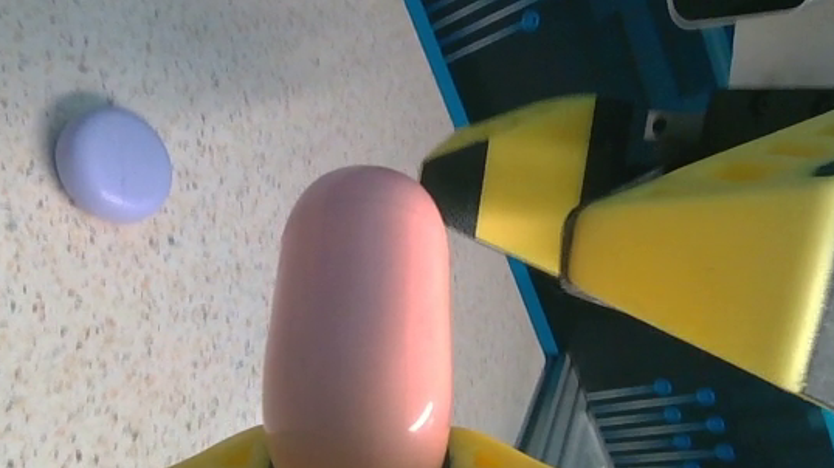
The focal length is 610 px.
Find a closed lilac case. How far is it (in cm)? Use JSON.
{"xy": [110, 161], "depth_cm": 24.0}
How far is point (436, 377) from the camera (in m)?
0.063
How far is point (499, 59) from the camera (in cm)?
62.7
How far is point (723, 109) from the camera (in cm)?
16.3
